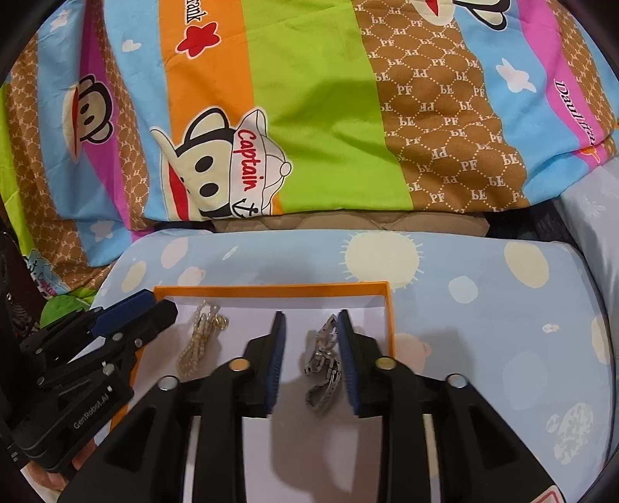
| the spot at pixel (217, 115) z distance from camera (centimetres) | 26.2 |
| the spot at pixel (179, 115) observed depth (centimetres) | 25.3 |
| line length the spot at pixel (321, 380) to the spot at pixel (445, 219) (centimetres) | 21.3 |
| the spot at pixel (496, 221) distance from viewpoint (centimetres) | 21.9 |
